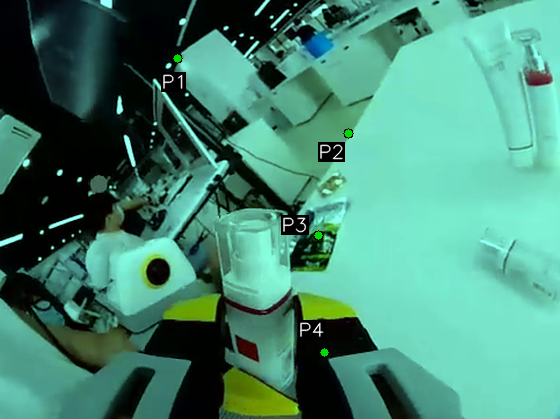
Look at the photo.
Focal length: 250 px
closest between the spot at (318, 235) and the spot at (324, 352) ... The spot at (324, 352)
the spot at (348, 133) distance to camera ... 2.42m
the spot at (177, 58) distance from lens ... 3.94m
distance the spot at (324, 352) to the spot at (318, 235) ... 0.38m
